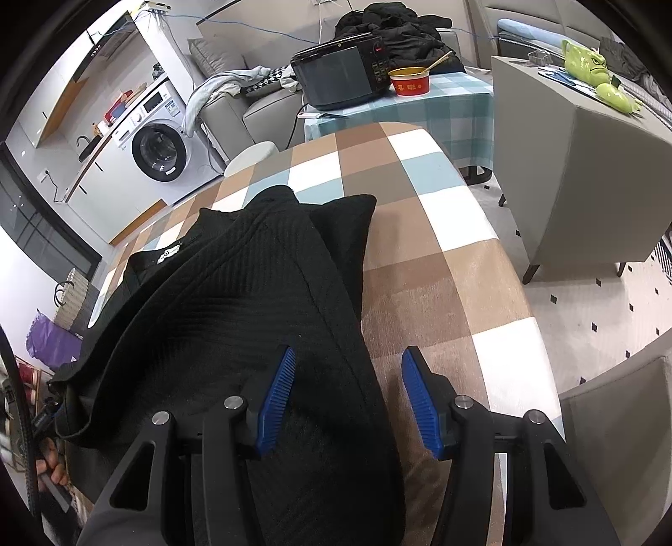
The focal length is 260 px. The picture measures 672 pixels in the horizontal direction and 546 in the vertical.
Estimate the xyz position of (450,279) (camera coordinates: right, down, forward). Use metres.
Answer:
(0.074, -0.006, 0.172)

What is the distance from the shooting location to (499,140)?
537 millimetres

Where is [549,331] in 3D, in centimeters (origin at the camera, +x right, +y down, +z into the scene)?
(52.1, 10.9, 49.6)

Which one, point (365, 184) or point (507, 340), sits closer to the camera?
point (507, 340)

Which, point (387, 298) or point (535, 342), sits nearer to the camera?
point (535, 342)

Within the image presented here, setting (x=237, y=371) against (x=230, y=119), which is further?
(x=230, y=119)

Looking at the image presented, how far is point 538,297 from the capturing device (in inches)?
21.55

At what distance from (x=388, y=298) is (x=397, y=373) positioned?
5.3 cm

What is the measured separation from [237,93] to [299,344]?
1.603 m

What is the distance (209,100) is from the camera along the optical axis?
990 mm

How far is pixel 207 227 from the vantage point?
0.290m

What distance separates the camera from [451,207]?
0.669 feet

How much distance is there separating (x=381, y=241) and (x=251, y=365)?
0.454 feet

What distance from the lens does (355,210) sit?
0.198 meters

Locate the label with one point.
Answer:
(168, 253)

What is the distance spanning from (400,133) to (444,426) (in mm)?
341

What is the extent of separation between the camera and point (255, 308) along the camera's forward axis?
17.5 cm

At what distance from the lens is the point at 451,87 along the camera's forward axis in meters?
0.582
